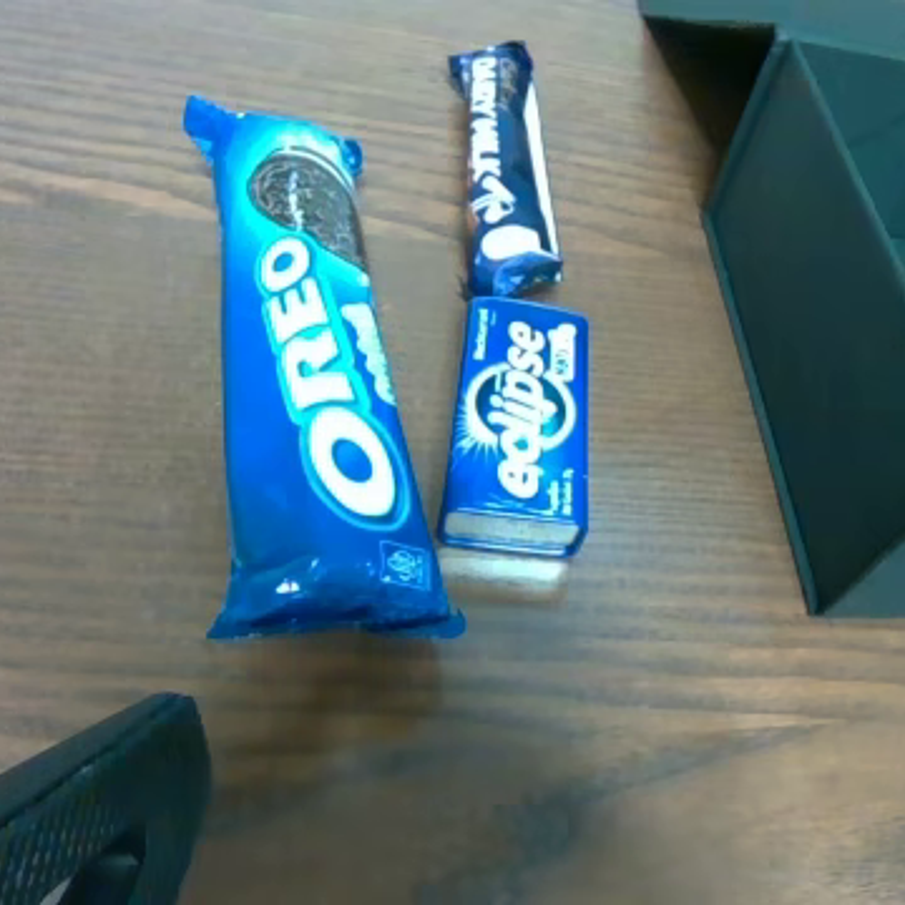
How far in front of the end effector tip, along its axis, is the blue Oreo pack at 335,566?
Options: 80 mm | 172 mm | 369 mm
80 mm
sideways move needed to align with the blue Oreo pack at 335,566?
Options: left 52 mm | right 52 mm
left 52 mm
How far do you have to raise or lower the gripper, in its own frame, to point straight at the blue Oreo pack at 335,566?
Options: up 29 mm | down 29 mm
down 29 mm
